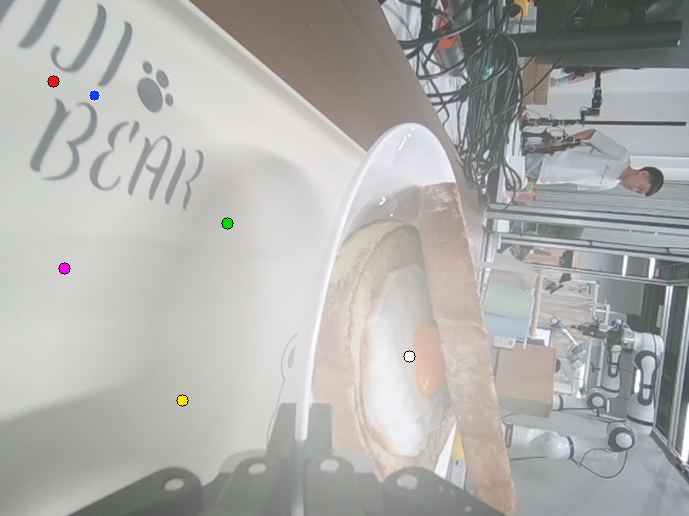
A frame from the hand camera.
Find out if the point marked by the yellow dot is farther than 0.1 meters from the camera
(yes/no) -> yes
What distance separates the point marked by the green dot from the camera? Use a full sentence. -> The scene depth at the point marked by the green dot is 0.247 meters.
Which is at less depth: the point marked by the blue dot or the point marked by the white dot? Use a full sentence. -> Checking the point marked by the blue dot against the point marked by the white dot, the one with less depth is the point marked by the blue dot.
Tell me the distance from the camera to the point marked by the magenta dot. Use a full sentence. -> Measured from the camera, the point marked by the magenta dot is 0.165 meters away.
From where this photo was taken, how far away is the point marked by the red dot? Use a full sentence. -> In this image, the depth of the point marked by the red dot is roughly 0.154 meters.
